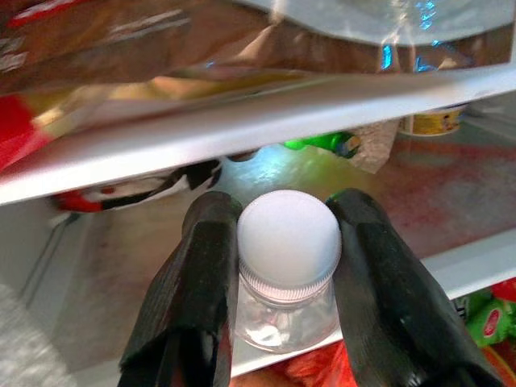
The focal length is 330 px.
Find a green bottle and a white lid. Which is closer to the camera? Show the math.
Green bottle: at (343, 143), depth: about 37.3 cm
White lid: at (289, 235), depth: about 8.2 cm
Comparison: 8.2 < 37.3
Closer: white lid
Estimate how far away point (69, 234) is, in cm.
35.3
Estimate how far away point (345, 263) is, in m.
0.079
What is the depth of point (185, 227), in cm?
8.6
